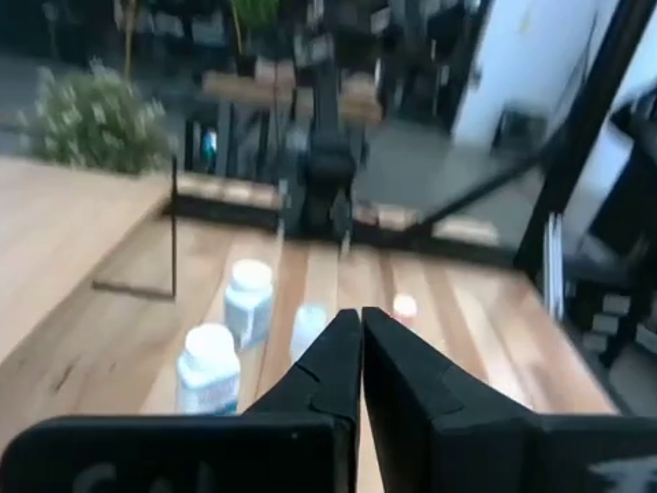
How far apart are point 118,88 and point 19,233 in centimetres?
31.4

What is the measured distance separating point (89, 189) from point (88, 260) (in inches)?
5.39

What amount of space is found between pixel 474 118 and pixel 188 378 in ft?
15.923

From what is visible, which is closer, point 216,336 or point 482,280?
point 216,336

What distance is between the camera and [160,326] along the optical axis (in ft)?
1.614

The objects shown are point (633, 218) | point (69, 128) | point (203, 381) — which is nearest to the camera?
point (203, 381)

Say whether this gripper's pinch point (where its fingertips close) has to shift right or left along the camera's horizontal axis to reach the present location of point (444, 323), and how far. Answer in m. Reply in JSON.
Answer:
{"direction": "right", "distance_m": 0.147}

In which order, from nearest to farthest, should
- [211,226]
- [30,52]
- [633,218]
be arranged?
[211,226] → [633,218] → [30,52]

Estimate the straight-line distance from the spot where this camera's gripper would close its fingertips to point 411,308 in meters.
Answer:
0.404

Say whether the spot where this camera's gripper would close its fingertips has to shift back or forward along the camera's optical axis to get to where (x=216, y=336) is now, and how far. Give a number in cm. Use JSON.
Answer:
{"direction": "forward", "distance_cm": 26.0}

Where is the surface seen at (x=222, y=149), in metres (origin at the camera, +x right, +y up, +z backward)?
(-0.666, 0.604, -2.771)

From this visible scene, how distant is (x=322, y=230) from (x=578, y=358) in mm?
408

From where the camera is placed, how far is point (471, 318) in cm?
61.6

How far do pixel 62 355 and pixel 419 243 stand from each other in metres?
0.549

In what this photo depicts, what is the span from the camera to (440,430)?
0.181 ft

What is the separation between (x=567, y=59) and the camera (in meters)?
4.304

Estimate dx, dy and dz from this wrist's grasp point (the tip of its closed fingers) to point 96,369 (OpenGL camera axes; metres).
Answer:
(-0.233, -0.099, -0.313)

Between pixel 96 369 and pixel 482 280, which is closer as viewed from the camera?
pixel 96 369

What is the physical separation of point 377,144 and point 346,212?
13.643 feet

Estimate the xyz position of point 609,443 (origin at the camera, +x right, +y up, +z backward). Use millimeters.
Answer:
(22, -16, -35)

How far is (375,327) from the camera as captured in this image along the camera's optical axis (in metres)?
0.093

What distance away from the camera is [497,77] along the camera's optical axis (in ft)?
14.587

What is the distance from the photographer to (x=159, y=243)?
650 mm

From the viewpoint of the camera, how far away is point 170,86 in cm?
344.4

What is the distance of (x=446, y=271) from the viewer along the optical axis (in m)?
0.728

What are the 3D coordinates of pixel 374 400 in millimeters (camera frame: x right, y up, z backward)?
(9, -31, -89)

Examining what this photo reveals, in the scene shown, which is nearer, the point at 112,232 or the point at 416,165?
the point at 112,232
